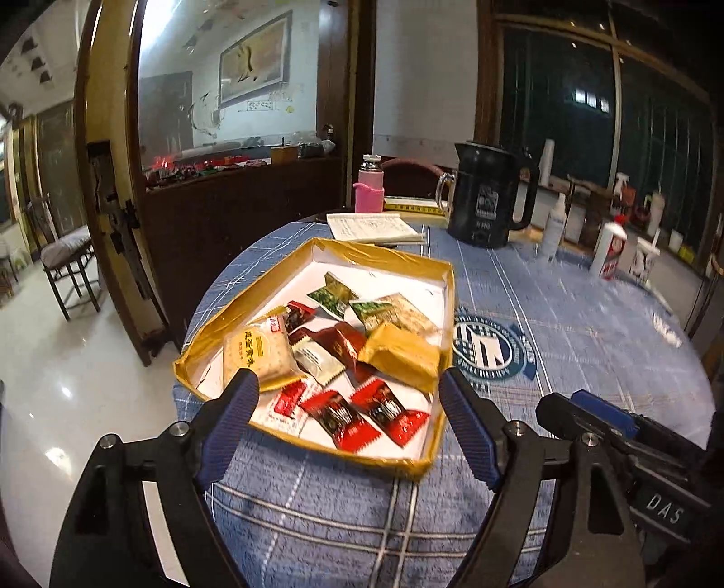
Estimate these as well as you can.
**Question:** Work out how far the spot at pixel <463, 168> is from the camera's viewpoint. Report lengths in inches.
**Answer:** 21.6 in

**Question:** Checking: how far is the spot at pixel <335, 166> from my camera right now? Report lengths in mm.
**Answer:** 1624 mm

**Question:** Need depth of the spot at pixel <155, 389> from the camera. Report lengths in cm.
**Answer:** 106.0 cm

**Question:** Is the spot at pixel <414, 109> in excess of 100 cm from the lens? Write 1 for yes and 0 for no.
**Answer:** 1

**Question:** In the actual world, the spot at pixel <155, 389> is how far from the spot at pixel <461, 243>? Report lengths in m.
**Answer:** 1.402 m

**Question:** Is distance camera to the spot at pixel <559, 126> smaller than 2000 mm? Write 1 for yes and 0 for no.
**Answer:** 1

